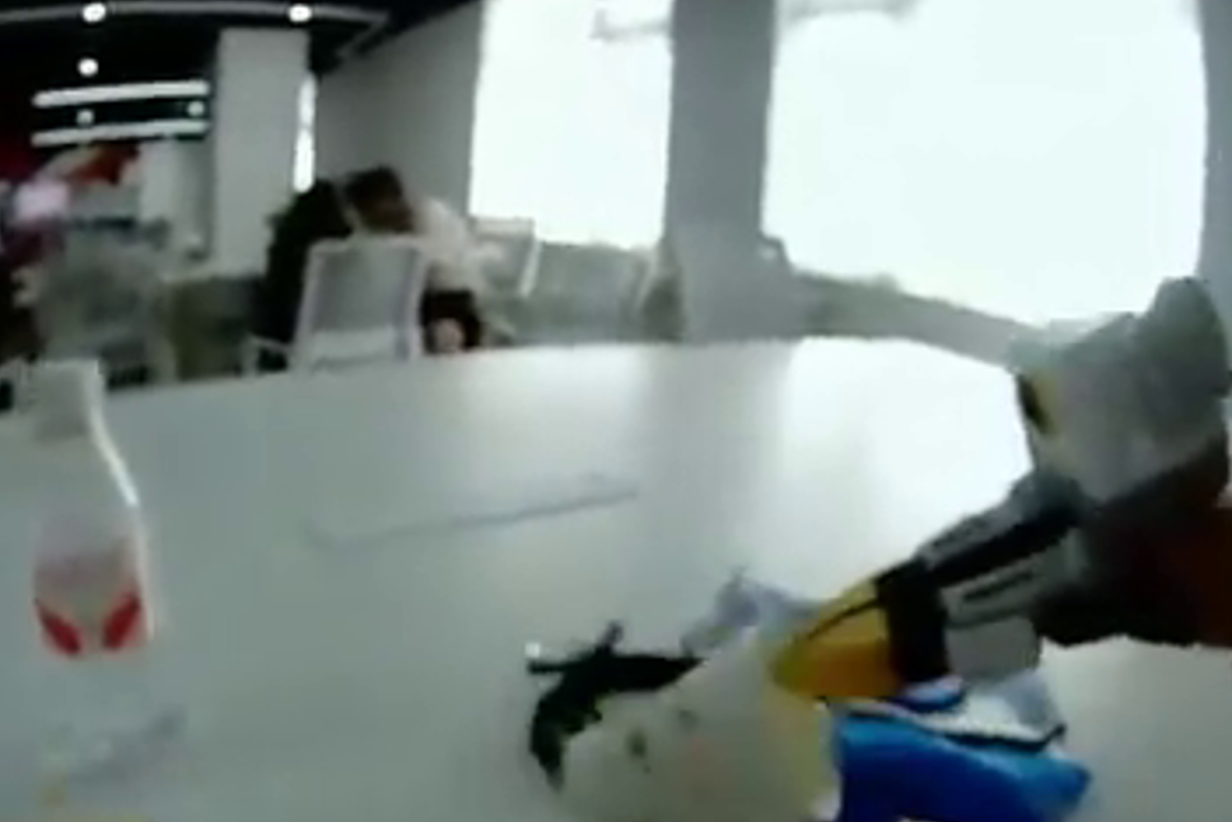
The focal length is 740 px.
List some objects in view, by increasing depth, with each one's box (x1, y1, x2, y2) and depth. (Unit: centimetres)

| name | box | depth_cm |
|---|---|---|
| clear plastic bottle | [32, 360, 178, 794] | 25.4 |
| white office chair | [665, 224, 805, 343] | 160.5 |
| white office chair | [252, 234, 427, 371] | 219.6 |
| white office chair | [32, 245, 175, 381] | 248.4 |
| white office chair | [522, 241, 654, 346] | 275.2 |
| white office chair | [472, 217, 539, 304] | 294.0 |

